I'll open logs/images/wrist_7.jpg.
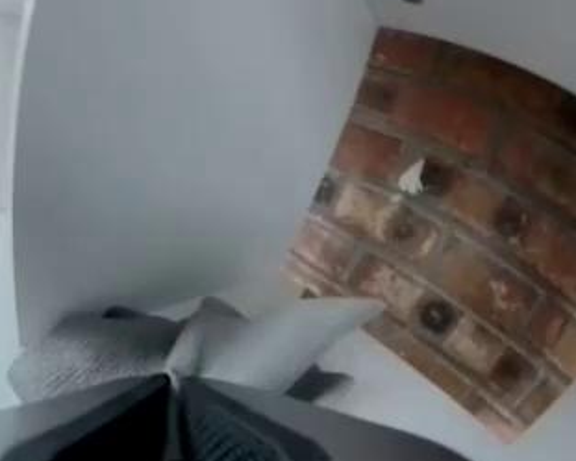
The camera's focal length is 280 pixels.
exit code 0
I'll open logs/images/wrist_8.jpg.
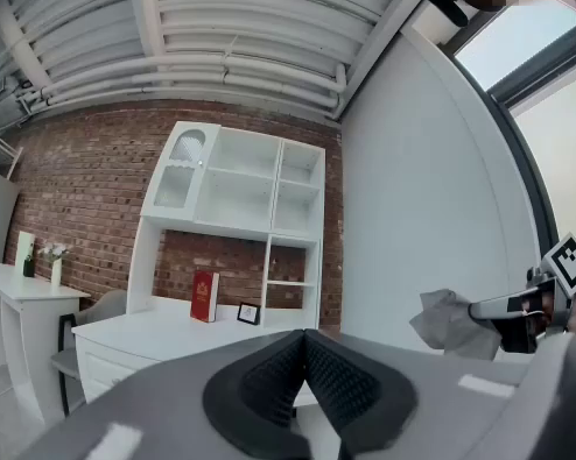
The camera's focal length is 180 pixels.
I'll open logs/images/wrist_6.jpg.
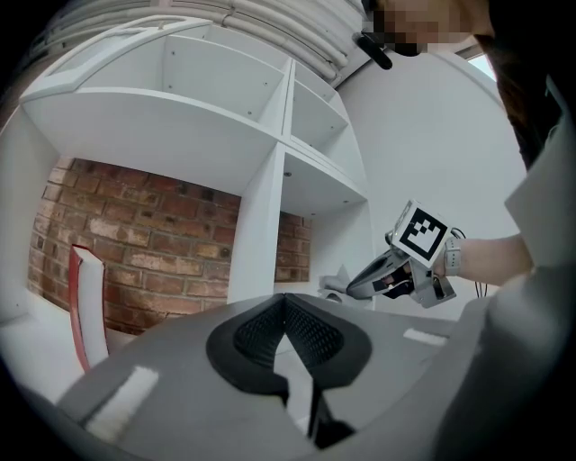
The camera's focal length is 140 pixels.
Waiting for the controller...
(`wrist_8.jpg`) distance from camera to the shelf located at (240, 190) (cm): 117.2
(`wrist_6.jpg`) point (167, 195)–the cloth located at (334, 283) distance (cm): 51.5
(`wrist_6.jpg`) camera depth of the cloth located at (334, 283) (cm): 25.6
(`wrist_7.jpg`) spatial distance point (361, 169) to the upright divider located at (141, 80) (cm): 27.2
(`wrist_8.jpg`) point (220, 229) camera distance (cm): 94.3
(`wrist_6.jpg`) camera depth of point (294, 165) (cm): 23.0
